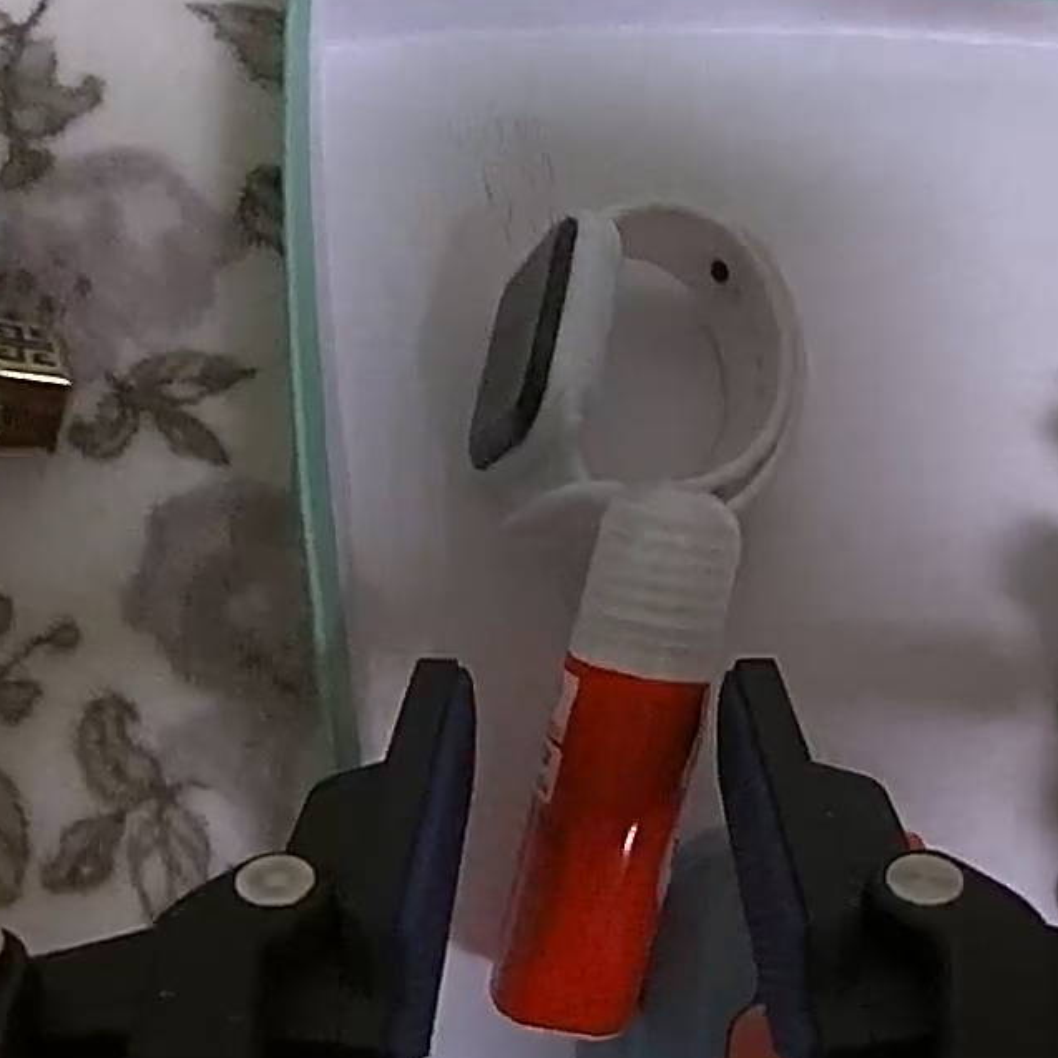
Can you tell how far the small red bottle near x=641, y=656 is from the camera?
a) 8 inches
b) 5 inches
b
